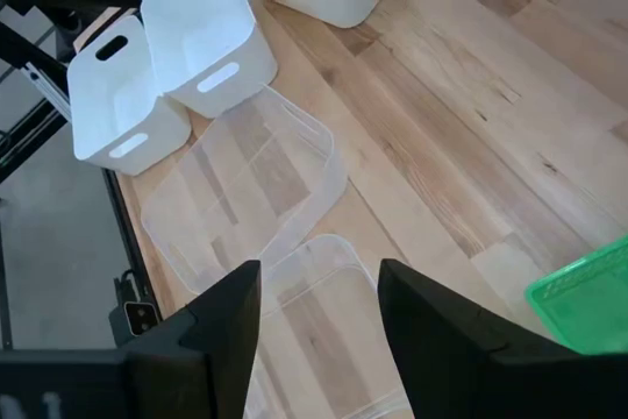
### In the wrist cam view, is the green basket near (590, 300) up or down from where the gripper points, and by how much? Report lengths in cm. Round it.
Looks like 11 cm down.

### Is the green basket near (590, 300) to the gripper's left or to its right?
Easy: right.

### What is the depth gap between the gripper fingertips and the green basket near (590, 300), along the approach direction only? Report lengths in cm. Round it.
Approx. 15 cm.

